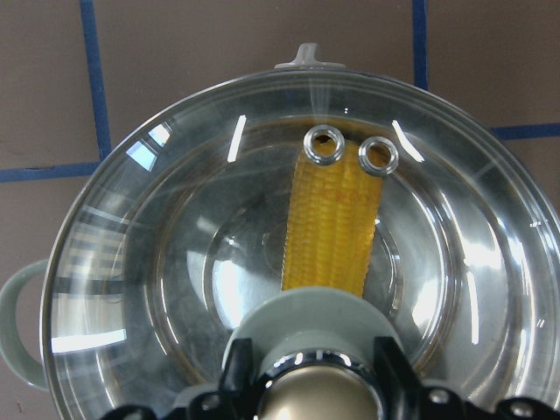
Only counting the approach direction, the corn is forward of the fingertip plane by 6 centimetres.
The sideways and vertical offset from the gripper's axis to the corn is 2 centimetres to the right and 6 centimetres up.
